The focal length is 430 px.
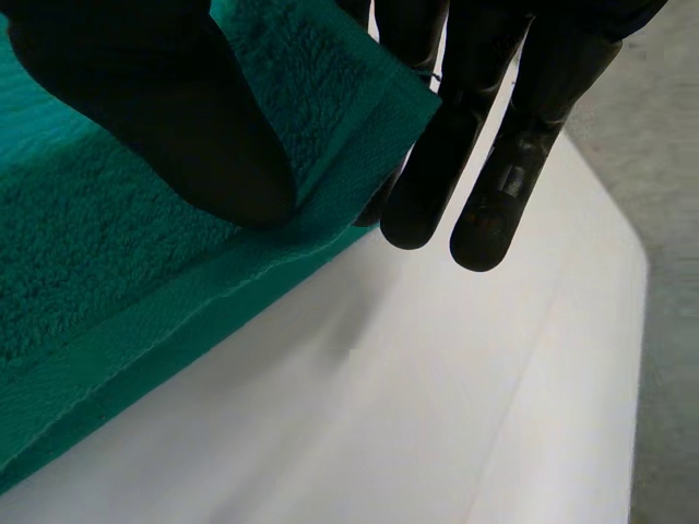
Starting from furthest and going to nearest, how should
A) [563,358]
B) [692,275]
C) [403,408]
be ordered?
[692,275]
[563,358]
[403,408]

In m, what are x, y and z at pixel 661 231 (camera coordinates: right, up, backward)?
(0.417, 0.035, -0.562)

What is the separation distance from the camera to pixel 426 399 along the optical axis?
0.759 ft

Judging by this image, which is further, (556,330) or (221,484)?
(556,330)

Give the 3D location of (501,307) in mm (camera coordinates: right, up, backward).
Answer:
(110, -34, -302)

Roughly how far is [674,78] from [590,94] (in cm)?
8.4

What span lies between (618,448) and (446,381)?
18.8 centimetres

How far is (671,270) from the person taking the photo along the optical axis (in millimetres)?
577

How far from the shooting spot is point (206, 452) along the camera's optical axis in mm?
162

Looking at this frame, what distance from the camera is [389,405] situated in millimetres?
216

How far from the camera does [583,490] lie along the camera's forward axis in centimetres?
28.0

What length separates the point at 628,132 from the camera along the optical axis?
1.746 ft

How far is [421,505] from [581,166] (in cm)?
50.0

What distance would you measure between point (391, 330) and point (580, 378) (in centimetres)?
19.1

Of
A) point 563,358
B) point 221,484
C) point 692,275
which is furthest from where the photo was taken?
point 692,275

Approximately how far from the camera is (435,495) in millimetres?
212

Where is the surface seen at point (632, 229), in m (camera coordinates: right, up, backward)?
(0.389, 0.039, -0.578)

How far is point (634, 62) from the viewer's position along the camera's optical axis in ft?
1.63

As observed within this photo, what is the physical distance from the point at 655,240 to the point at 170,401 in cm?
63.6

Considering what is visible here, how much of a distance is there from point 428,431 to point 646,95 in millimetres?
508

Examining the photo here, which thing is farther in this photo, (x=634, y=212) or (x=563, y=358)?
(x=634, y=212)

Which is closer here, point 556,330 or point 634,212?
point 556,330

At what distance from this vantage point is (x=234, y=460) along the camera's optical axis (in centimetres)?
16.6
